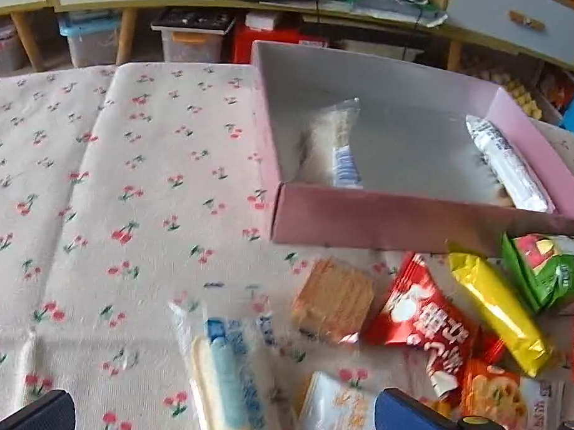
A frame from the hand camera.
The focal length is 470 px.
A card covers exactly one half of the image, left or right. Which half must it be if the yellow pack at x=501, y=312 is hidden?
Answer: right
With pixel x increasing to the right, is the yellow pack at x=501, y=312's x-coordinate minus the image centre's x positive or negative?
Answer: positive
From the viewpoint of someone facing the lens, which side is the green pack at x=566, y=272 on when compared to the orange wafer, left or right?
Answer: left
Scanning upward from the bottom edge of the image, which of the long white-blue pack at x=247, y=410 or the green pack at x=566, y=272 do you hit first?
Answer: the long white-blue pack
Tracing a straight line with your finger from the orange wafer toward the green pack at x=566, y=272, do you move right or left?
Answer: right
